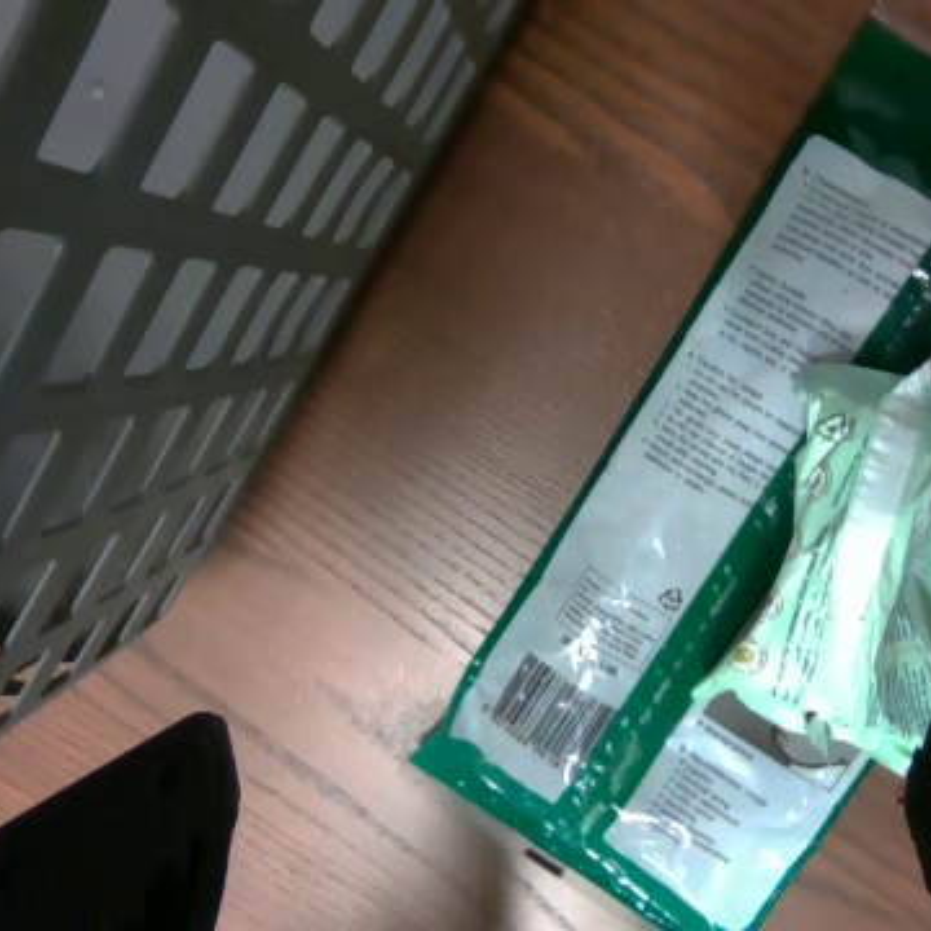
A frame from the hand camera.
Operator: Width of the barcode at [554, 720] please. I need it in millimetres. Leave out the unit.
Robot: 36
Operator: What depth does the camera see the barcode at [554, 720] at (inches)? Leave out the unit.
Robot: 11.6
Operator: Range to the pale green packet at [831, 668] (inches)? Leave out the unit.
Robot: 9.5
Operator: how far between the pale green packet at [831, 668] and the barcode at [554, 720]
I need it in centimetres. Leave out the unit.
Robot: 10.1
